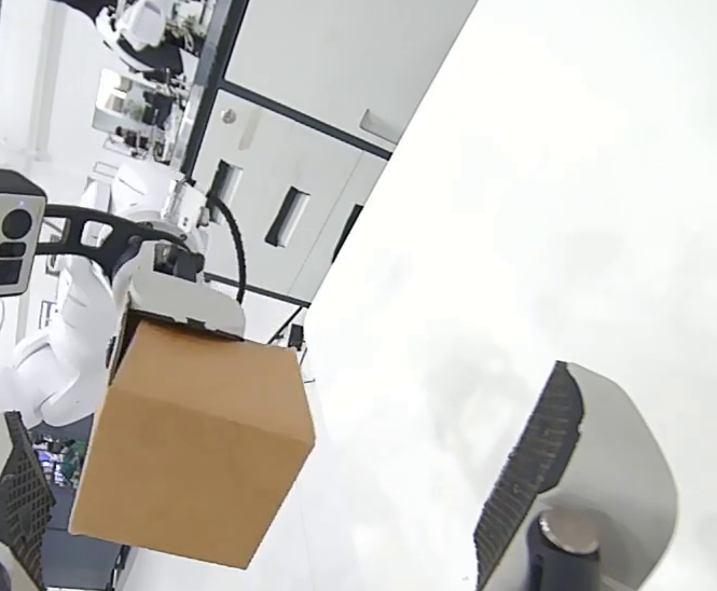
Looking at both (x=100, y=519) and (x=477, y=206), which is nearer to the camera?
(x=100, y=519)

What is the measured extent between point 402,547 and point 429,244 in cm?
30.4

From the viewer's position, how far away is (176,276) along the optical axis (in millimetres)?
285

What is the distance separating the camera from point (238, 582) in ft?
7.32

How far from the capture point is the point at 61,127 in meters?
6.11

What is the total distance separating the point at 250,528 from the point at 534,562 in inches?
6.45

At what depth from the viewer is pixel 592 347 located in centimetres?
35.4

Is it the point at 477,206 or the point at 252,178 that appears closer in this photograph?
the point at 477,206

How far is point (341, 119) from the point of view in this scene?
0.92 meters

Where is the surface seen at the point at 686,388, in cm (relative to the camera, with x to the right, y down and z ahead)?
(18.0, 5.1, 29.2)

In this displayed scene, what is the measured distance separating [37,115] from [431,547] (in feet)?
23.55

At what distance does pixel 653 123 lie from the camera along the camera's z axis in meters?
0.37

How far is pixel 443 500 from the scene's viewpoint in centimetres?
42.6

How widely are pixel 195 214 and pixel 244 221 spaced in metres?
0.61

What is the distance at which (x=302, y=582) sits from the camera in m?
1.76

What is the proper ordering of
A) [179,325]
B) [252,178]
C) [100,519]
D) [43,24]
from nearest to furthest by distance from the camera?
[100,519] → [179,325] → [252,178] → [43,24]

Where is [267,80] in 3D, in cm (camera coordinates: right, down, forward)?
(-14.5, -33.2, 85.2)
